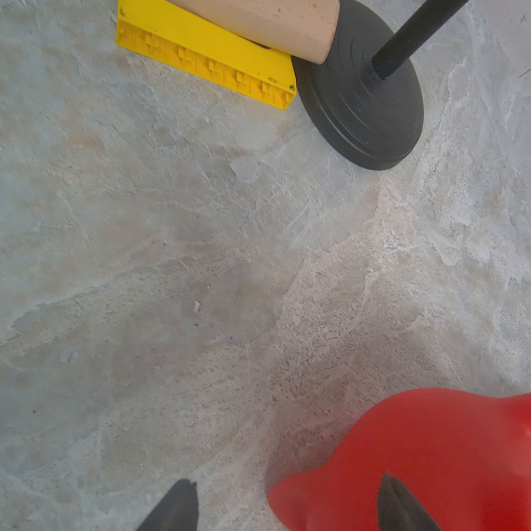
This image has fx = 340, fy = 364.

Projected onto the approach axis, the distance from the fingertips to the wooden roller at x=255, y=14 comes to 152 mm.
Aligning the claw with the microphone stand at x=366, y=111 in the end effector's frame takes 51 mm to the right and 90 mm up.
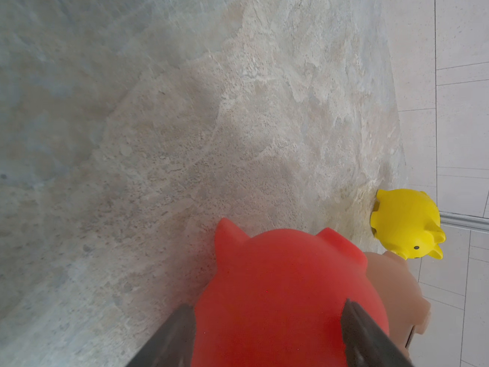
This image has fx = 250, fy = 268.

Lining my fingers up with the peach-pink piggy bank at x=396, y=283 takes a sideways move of 131 mm to the right.
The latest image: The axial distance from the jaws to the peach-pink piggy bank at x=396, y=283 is 118 mm.
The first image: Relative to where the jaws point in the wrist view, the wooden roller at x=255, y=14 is 131 mm up.
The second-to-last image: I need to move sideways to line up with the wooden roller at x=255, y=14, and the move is 18 mm to the left.
